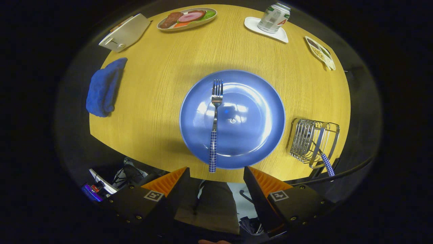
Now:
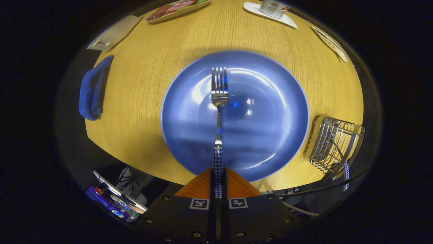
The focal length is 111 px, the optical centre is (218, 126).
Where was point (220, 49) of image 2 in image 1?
[222, 67]
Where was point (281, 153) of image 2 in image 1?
[263, 148]
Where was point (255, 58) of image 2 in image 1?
[247, 77]
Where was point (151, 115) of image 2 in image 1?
[166, 115]
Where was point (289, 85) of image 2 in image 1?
[270, 96]
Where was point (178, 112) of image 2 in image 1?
[190, 113]
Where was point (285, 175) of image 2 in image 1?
[271, 167]
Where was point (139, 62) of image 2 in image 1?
[155, 70]
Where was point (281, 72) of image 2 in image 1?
[265, 87]
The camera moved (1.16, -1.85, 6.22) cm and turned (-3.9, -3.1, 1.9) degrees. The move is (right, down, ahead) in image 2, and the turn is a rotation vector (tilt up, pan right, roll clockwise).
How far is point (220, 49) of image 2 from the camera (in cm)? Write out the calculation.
In image 1: (222, 67)
Lens distortion: too large to triangulate
Depth ≈ 13.6 cm
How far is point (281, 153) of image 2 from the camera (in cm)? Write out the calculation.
In image 1: (263, 148)
Lens distortion: too large to triangulate
Depth ≈ 15.2 cm
